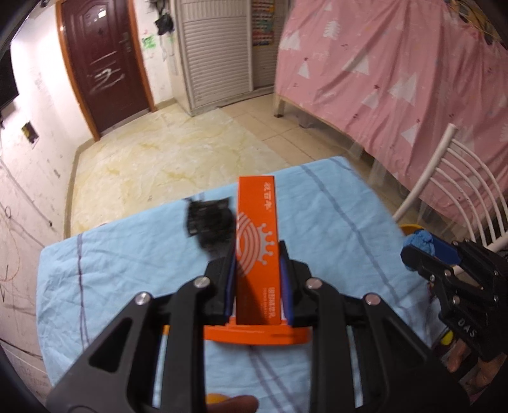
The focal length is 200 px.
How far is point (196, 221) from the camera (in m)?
0.183
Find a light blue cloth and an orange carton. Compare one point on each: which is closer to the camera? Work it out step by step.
Light blue cloth: pixel (336, 227), depth ≈ 22.8 cm
Orange carton: pixel (258, 278), depth ≈ 9.8 cm
Depths: 9.8 < 22.8
Closer to the camera: orange carton
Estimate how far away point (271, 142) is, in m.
1.576
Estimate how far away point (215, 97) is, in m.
1.881
